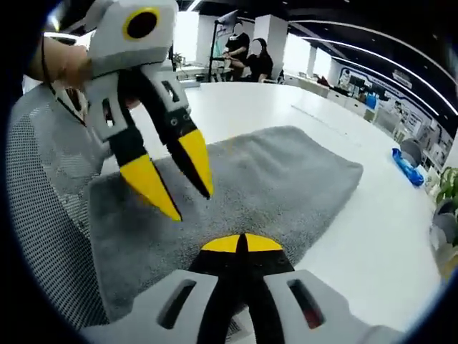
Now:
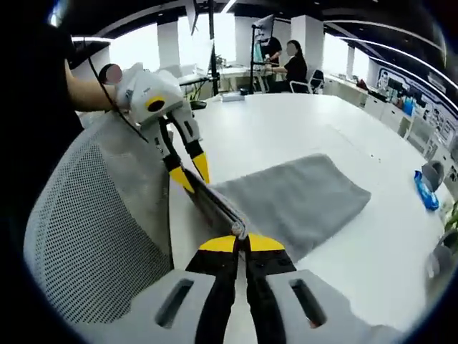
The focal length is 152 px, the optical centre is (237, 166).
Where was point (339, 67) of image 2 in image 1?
[299, 66]
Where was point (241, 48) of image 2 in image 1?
[202, 46]
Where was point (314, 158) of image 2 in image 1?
[282, 130]
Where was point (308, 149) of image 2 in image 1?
[273, 123]
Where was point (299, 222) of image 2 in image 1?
[280, 205]
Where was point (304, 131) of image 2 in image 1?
[267, 109]
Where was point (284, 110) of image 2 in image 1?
[243, 93]
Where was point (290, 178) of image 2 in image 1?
[255, 150]
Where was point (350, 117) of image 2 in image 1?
[315, 102]
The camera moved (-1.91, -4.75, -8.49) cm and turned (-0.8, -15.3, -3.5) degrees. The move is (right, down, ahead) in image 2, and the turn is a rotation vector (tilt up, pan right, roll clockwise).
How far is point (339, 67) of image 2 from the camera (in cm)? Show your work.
Same point in image 1: (299, 66)
Lens distortion: too large to triangulate
Estimated depth: about 343.9 cm
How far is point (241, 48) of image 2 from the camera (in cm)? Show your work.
Same point in image 1: (202, 46)
Lens distortion: too large to triangulate
Estimated depth: about 348.9 cm
